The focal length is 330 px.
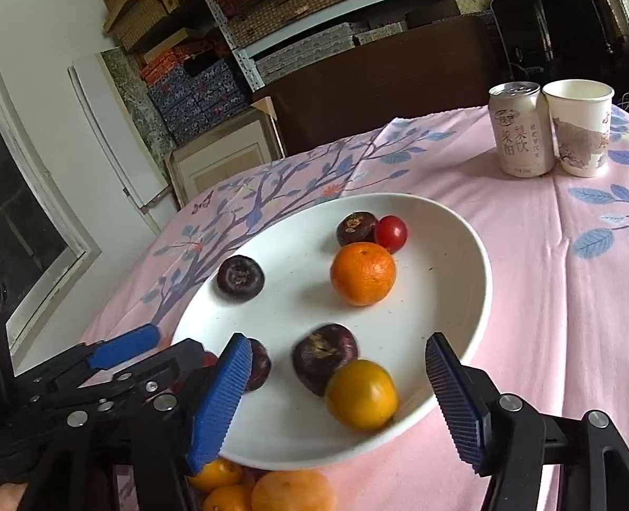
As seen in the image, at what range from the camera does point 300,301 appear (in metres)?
0.276

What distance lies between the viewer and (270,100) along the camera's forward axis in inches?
44.58

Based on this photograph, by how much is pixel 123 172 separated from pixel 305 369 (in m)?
1.491

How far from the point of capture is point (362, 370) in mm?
148

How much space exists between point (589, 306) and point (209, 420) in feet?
0.687

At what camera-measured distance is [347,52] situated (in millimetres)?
953

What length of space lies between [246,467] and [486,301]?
17.3 centimetres

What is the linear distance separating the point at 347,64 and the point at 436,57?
1.001ft

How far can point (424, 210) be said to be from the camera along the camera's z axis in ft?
0.850

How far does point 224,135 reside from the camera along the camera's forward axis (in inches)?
49.47

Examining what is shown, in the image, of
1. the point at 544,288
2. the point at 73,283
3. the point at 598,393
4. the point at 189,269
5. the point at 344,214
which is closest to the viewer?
the point at 598,393

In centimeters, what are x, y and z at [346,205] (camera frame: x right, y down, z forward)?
(3.1, -5.0, 31.9)

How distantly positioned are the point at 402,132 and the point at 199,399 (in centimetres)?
49.2

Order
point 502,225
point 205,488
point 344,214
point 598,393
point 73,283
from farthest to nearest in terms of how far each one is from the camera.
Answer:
point 73,283
point 344,214
point 502,225
point 205,488
point 598,393

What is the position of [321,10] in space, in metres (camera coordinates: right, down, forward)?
(0.005, -0.834, 0.877)

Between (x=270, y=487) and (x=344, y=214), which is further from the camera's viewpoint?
(x=344, y=214)

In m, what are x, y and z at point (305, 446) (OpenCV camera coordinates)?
(-0.007, 0.107, 0.160)

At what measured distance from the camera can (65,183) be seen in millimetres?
1056

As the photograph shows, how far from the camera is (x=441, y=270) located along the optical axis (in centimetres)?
22.6

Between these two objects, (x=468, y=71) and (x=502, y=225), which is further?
(x=468, y=71)

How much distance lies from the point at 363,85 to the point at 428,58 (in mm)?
245

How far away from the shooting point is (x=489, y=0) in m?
0.734

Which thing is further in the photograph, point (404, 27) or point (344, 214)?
point (404, 27)
